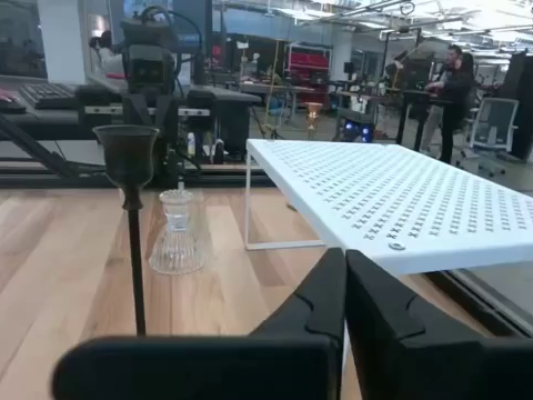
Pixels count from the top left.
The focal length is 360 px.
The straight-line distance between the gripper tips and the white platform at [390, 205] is 7.0 in.
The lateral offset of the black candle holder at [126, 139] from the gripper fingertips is 4.1 in left.
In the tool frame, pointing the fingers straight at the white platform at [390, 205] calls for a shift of 2.0 in right and 1.7 in down.
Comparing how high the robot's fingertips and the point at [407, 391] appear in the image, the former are higher.
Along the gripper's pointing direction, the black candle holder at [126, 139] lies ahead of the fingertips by 3.3 in.
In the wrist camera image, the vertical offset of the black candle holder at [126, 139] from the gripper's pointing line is 0.9 in up.
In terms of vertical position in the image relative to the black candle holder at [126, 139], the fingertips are further down.
